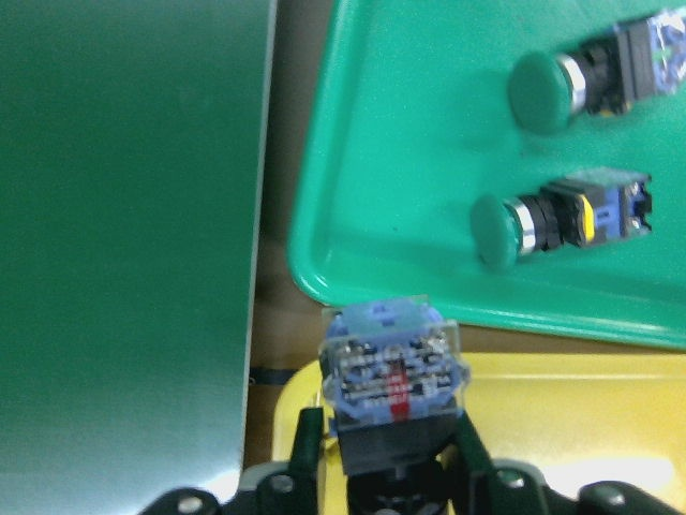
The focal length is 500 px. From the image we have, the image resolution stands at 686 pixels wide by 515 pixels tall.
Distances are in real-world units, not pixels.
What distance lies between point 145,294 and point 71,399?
0.050 m

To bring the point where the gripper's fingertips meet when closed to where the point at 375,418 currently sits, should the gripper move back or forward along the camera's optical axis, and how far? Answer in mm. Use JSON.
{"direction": "back", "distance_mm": 25}

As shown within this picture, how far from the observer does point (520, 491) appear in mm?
107

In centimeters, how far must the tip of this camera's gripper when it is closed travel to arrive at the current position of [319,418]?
2.5

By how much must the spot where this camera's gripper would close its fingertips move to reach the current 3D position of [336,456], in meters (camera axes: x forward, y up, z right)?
(0.083, -0.039, -0.016)

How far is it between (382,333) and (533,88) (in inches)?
6.07

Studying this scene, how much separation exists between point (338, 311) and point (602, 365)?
179 millimetres

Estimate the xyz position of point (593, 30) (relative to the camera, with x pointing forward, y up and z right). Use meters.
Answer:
(0.245, 0.112, 0.122)

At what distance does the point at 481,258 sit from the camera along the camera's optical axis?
0.876 ft

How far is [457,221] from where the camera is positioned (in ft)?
0.852

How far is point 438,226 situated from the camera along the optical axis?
0.849ft

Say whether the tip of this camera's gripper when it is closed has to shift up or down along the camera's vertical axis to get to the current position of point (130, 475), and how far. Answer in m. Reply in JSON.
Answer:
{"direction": "down", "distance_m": 0.028}

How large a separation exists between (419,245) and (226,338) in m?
0.117

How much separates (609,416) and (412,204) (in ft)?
0.624

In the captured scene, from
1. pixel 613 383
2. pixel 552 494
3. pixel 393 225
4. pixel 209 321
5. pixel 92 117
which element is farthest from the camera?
pixel 613 383

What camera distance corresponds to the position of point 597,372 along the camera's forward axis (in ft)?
0.864

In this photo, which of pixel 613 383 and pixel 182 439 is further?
pixel 613 383

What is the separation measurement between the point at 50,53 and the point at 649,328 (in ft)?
0.979

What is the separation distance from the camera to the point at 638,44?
0.222 m

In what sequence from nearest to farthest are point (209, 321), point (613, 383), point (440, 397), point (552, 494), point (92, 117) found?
point (552, 494) < point (440, 397) < point (92, 117) < point (209, 321) < point (613, 383)

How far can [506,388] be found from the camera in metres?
0.292

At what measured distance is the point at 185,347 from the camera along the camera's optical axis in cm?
18.3

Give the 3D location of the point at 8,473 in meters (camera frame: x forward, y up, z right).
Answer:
(0.187, -0.082, -0.128)

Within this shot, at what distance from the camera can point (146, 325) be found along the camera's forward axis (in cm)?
17.9

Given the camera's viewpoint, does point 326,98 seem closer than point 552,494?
No

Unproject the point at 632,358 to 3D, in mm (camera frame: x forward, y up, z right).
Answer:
(264, -54, 153)
